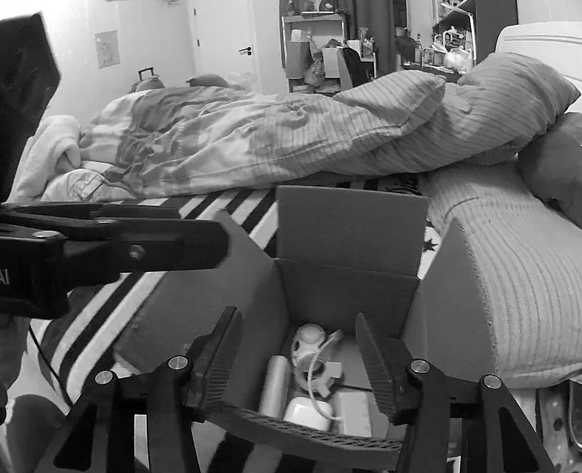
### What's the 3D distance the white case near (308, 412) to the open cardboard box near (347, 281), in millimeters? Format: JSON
{"answer_mm": 130}

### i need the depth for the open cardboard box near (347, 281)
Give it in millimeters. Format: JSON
{"answer_mm": 234}

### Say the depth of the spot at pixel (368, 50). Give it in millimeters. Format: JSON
{"answer_mm": 1958}

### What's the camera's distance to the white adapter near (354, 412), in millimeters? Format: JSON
{"answer_mm": 192}

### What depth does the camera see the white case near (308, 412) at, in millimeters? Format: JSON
{"answer_mm": 200}

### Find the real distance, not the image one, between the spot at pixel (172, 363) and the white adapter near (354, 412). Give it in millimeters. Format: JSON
{"answer_mm": 191}

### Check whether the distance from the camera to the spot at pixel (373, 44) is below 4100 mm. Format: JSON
{"answer": true}

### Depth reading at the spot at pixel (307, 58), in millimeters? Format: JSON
{"answer_mm": 2151}

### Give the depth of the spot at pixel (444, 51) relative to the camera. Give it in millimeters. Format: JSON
{"answer_mm": 1024}

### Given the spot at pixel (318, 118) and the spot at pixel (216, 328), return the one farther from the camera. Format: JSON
{"answer": "spot at pixel (318, 118)"}

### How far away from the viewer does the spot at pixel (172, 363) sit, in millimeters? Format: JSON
{"answer_mm": 73}

